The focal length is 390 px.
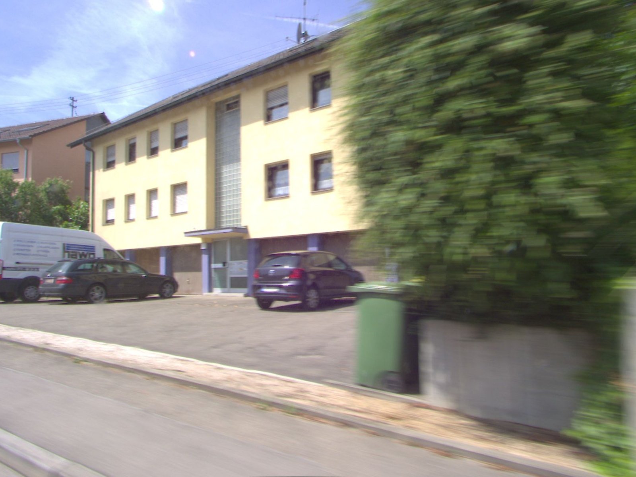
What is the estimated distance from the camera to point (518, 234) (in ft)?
8.31

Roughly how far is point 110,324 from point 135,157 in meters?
14.4

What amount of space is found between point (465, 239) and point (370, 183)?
2.82ft

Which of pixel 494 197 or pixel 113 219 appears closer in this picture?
pixel 494 197

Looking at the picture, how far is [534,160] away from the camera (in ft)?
8.20

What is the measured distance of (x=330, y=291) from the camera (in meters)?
9.84

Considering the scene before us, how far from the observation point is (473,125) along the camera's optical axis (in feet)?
8.68

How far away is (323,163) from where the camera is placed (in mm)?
13759

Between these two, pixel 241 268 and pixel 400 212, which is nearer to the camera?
pixel 400 212

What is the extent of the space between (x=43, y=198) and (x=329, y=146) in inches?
897

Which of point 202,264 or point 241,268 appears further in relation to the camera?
point 202,264

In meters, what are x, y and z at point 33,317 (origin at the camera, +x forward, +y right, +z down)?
(8.43, -6.41, 1.71)

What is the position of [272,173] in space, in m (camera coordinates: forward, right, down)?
(14.72, -1.73, -2.37)

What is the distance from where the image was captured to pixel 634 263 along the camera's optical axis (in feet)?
8.70

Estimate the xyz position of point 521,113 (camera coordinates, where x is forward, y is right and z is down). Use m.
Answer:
(2.50, 1.26, -0.74)

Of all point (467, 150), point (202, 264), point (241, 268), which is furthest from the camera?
point (202, 264)

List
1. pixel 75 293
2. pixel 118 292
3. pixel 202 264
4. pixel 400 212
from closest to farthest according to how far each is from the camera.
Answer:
pixel 400 212 → pixel 75 293 → pixel 118 292 → pixel 202 264

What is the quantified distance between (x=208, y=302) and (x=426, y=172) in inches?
426

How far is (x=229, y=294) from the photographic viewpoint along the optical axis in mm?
14970

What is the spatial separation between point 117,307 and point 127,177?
10.4m

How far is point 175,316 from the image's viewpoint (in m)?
8.81

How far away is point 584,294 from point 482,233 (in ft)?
4.36

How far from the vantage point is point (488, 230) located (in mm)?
2707
